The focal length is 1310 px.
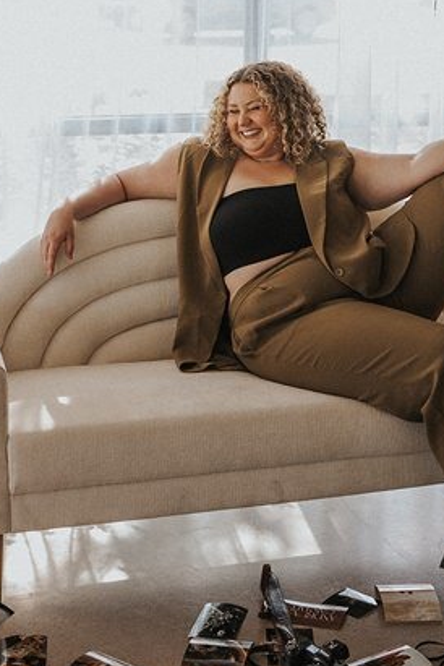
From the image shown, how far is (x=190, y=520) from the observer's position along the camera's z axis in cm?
372

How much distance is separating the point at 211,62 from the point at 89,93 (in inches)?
16.5

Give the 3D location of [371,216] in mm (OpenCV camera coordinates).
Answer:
(444, -345, 3854)

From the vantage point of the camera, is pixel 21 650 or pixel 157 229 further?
pixel 157 229

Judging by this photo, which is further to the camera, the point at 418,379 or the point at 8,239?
the point at 8,239

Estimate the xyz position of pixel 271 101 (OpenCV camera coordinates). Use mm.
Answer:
(138, -648, 3629)

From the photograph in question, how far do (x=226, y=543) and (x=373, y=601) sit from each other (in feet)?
1.64

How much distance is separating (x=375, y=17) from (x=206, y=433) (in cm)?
190

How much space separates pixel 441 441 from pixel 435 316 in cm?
52

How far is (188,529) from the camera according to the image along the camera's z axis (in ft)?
12.0

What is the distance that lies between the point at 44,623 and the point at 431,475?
1015mm

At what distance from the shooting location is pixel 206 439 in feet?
10.4

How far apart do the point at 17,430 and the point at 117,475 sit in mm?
259

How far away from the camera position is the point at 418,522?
3690 millimetres

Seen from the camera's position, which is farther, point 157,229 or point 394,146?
point 394,146

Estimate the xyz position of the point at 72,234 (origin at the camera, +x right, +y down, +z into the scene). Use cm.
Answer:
(-42, -27, 364)

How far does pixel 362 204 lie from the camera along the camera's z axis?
3.76 m

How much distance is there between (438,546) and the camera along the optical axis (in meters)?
3.55

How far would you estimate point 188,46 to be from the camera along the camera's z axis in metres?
4.28

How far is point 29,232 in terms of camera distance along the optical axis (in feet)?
14.1

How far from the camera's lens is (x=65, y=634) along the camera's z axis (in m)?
3.12

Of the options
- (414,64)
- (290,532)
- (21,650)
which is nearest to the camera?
(21,650)

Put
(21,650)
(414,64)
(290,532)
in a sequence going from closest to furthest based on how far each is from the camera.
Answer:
1. (21,650)
2. (290,532)
3. (414,64)
